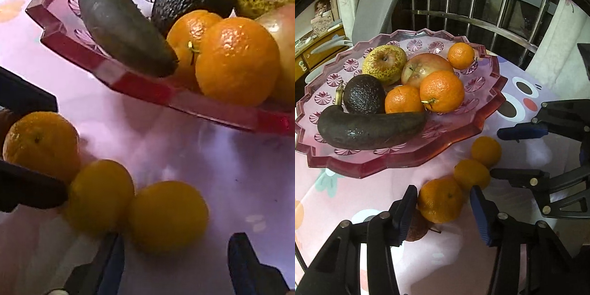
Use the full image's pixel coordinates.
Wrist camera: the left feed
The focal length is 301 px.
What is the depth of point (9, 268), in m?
0.128
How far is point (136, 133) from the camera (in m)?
0.175
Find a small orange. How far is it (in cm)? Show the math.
Location: (167, 216)
Edges: (128, 216), (209, 216)
Size in pixels = 209 − 128 = 81 px
Actual size ≈ 3.4 cm
Depth = focal length × actual size ÷ size in pixels = 301 × 3.4 ÷ 81 = 12.6 cm
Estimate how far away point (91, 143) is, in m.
0.170
